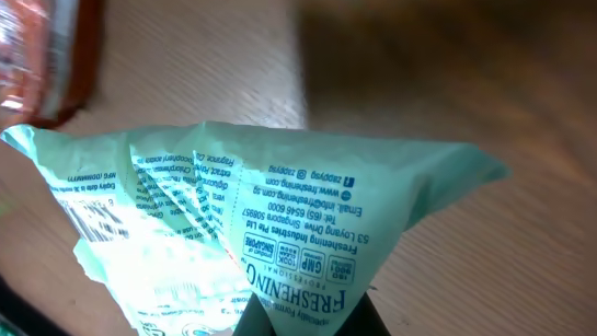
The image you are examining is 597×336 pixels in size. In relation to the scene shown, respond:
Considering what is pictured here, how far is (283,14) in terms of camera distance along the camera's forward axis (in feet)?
0.568

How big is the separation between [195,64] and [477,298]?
0.201 m

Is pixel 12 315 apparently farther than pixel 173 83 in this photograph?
Yes

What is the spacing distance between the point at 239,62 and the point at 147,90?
6.6cm

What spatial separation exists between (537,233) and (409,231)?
5.9 centimetres

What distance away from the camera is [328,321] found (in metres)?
0.065

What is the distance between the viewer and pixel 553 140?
0.502 feet

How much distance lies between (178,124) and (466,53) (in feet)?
0.528

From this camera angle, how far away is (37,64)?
0.196m

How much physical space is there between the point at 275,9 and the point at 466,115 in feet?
0.339

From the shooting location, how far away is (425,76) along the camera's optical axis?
6.35 inches

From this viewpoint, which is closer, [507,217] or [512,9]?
[512,9]

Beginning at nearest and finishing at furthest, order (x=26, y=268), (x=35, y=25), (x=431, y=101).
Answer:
(x=431, y=101)
(x=35, y=25)
(x=26, y=268)

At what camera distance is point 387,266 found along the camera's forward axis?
0.664ft

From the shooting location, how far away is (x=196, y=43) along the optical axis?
19.4 centimetres

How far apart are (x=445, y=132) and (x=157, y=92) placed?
16.3 cm

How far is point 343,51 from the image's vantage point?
17.0cm

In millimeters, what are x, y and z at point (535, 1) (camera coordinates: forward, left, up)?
(138, -93, 66)

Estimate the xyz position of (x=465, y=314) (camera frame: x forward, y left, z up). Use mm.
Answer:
(196, -93, -82)

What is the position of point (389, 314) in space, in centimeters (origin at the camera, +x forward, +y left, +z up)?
(21.4, -5.5, -8.9)

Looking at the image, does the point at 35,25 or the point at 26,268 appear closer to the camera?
the point at 35,25

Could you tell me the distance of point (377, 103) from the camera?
0.173 metres

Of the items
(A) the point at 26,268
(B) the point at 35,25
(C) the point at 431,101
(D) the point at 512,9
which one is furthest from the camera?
(A) the point at 26,268
